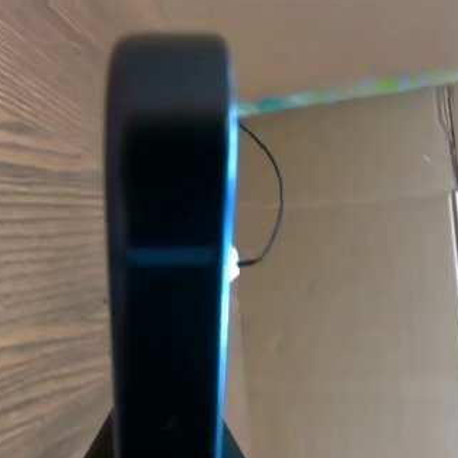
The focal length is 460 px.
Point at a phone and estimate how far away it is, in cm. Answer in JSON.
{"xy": [170, 238], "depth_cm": 5.1}
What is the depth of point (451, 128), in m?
0.883
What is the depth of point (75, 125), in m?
0.337
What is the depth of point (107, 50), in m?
0.404
